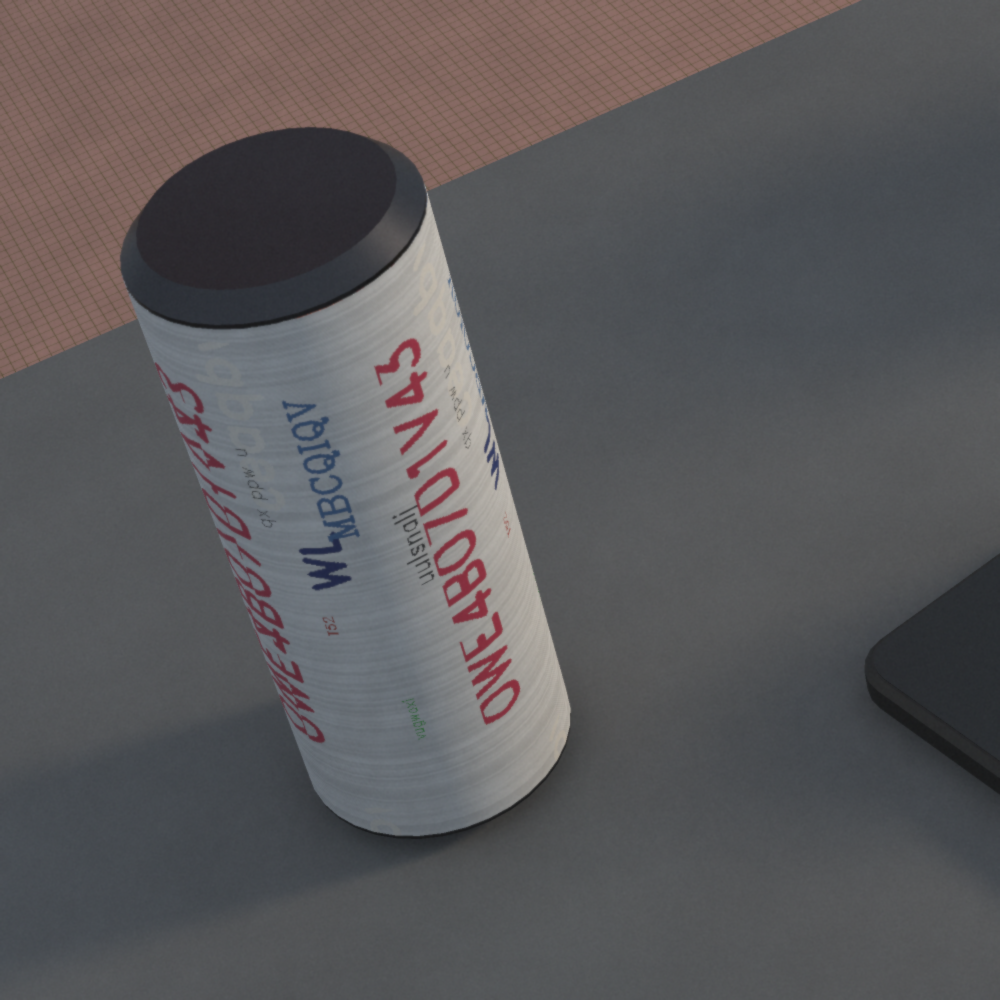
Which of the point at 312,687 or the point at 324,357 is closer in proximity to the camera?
the point at 324,357

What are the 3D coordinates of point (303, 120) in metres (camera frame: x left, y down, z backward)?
(0.173, -0.335, -2.479)

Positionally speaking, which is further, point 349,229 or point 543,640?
point 543,640

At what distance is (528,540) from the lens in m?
0.597

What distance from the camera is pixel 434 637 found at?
50.1 centimetres

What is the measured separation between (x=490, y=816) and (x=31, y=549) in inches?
5.91

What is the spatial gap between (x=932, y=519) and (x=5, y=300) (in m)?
1.870

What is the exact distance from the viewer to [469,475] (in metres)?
0.491

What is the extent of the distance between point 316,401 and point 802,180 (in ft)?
0.789

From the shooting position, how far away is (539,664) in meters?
0.527

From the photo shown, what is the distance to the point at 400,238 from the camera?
1.506ft

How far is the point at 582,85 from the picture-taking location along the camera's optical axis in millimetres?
2426

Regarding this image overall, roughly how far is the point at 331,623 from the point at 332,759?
4.0 cm

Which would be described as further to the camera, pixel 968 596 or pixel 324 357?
pixel 968 596

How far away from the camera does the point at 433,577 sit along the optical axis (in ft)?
1.620

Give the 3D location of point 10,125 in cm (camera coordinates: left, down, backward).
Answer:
(44.9, -34.4, -257.8)

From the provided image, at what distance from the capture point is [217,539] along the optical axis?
61.9 cm
